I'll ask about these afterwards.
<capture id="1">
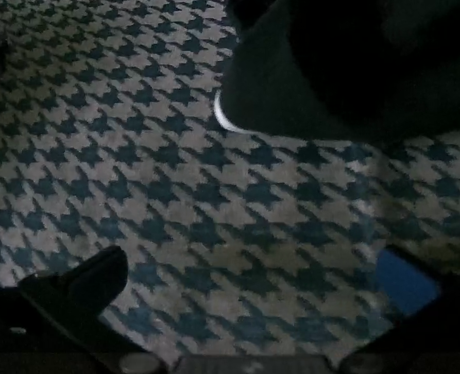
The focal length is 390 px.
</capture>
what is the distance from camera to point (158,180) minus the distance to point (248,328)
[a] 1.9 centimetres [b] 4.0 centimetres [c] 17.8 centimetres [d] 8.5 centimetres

b

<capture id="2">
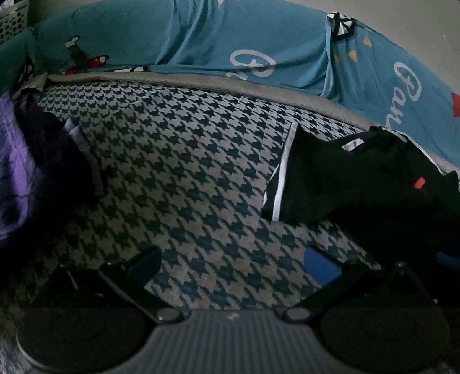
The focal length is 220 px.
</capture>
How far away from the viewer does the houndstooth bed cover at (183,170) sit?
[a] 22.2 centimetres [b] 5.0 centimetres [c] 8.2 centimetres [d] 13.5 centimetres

a

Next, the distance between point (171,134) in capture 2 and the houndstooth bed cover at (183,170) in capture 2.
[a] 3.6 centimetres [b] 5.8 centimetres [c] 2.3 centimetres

b

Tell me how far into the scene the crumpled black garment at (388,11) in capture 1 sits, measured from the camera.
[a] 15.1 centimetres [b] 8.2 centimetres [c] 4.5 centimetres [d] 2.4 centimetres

a

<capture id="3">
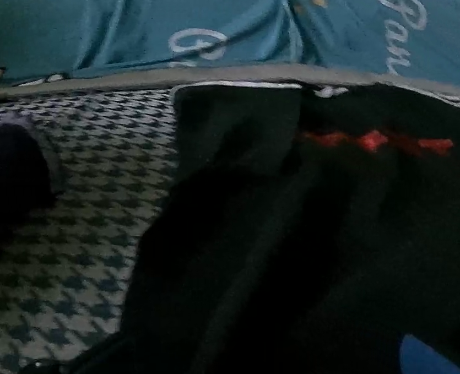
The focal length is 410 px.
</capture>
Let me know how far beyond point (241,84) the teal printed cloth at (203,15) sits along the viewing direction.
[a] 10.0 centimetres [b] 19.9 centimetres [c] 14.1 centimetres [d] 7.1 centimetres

d

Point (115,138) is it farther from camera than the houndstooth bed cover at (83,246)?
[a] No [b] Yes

b

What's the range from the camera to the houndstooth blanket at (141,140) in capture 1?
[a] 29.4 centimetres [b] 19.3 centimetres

b

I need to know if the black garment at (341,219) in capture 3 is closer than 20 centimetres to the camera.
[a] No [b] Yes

a

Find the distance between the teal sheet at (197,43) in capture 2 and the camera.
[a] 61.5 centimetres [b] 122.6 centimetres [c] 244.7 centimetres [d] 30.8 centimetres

d

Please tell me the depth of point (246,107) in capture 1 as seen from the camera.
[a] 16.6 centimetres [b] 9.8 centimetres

a

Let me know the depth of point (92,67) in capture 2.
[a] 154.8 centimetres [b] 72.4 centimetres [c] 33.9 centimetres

c

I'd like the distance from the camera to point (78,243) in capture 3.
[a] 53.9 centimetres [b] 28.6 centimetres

b

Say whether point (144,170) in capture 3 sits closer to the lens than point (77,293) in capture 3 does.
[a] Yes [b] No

b

